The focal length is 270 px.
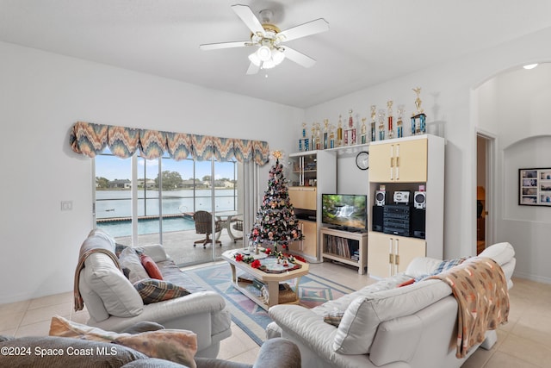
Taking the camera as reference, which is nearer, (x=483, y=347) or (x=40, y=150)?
(x=483, y=347)

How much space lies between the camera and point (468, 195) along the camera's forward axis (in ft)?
11.2

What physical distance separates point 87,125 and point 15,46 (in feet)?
3.69

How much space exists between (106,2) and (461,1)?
3190 millimetres

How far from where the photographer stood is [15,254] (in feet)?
10.6

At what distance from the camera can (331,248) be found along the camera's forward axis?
479 cm

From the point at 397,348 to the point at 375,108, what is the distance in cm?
391

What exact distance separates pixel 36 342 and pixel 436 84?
14.8 ft

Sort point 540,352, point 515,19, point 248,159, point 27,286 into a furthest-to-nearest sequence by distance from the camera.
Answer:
1. point 248,159
2. point 27,286
3. point 515,19
4. point 540,352

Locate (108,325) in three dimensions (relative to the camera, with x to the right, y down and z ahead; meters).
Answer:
(-1.03, 0.87, 1.65)

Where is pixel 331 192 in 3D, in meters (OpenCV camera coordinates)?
(1.06, 0.16, 5.04)

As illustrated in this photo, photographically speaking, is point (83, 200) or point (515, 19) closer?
point (515, 19)

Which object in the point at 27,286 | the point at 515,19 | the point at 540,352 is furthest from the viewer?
the point at 27,286

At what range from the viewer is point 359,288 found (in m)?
3.62

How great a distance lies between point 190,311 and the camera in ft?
6.02

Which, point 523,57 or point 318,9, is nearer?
point 318,9

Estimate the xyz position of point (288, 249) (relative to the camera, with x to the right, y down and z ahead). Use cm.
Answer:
(27, 132, 540)

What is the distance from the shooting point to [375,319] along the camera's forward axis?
125 cm

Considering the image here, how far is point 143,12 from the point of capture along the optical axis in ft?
8.39

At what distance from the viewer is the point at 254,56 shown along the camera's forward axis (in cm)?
267

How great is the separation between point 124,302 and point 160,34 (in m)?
2.71

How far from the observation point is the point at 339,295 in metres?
3.40

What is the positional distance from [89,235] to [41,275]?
141 centimetres
